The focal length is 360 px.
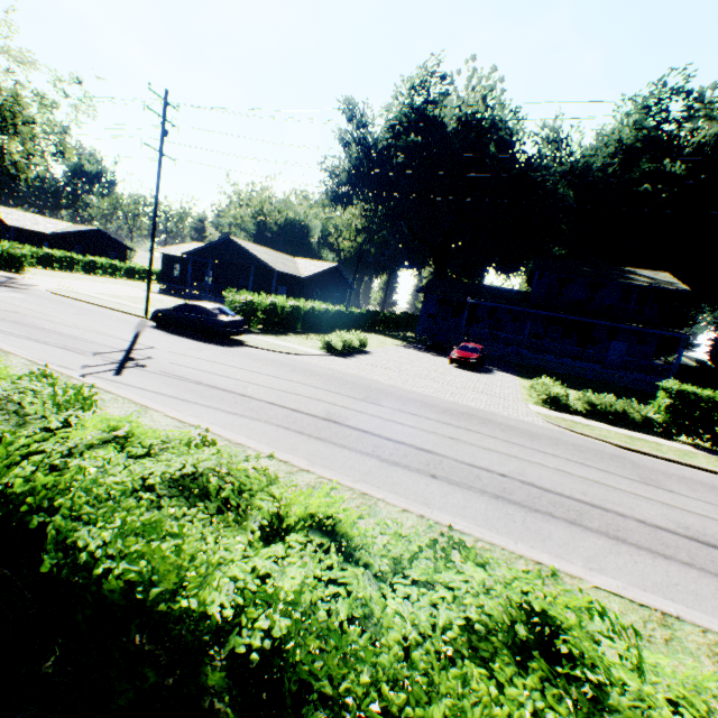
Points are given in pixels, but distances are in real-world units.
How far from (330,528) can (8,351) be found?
479 inches

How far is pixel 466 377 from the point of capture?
21.0 metres

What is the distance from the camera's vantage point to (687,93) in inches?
1703

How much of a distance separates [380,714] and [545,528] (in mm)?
5836

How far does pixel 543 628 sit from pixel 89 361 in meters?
12.6

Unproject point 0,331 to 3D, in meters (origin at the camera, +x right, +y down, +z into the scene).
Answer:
(-12.12, -0.93, 12.14)

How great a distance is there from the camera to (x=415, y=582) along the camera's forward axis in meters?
2.16

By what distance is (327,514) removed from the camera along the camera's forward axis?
256 cm

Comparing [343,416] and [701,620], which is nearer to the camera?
[701,620]

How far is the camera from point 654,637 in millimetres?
4086

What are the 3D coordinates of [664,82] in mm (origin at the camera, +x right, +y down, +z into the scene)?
(37389, -33822, 43906)

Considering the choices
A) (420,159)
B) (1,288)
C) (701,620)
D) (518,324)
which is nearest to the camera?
(701,620)

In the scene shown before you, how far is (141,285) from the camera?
46625 millimetres

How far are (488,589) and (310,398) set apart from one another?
30.4ft

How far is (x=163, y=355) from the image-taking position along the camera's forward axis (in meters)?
13.0

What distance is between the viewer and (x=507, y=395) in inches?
702

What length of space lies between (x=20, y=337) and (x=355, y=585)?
15143 millimetres

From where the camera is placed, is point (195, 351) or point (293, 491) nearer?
point (293, 491)

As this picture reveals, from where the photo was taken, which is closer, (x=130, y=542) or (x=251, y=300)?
(x=130, y=542)

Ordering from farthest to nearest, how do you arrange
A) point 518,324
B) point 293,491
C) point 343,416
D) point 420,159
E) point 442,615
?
point 420,159
point 518,324
point 343,416
point 293,491
point 442,615

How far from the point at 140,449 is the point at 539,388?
17326mm

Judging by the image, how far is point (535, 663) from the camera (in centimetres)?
170

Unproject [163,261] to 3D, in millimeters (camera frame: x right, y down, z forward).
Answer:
(-23534, -11666, 43156)
